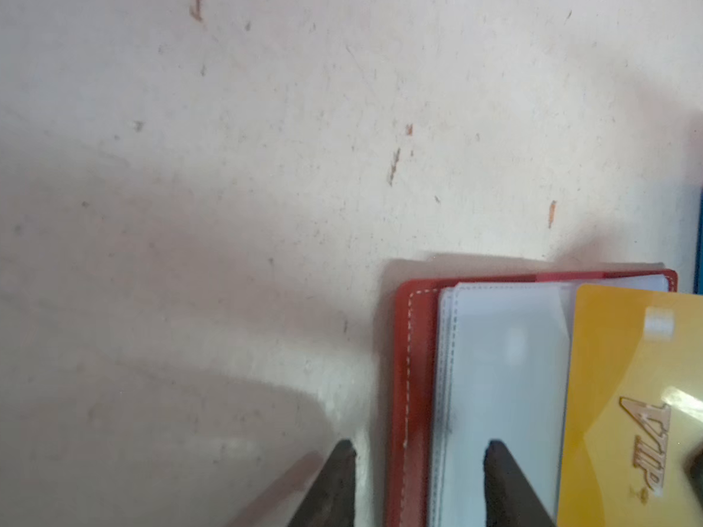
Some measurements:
The range from the camera to the yellow card @ (653, 420) is 5 inches.
Of the spot at pixel (682, 105) and the table @ (33, 261), the lower depth value goes to the table @ (33, 261).
The image puts the spot at pixel (166, 117) at a depth of 3 inches.
Of the pair the spot at pixel (520, 447) and the spot at pixel (52, 427), the one farther out is the spot at pixel (520, 447).
Measured from the camera, the spot at pixel (227, 366) is 4 inches away.
The range from the camera to the spot at pixel (646, 344) is 5 inches.
The spot at pixel (117, 375) has a depth from the camera of 3 inches.
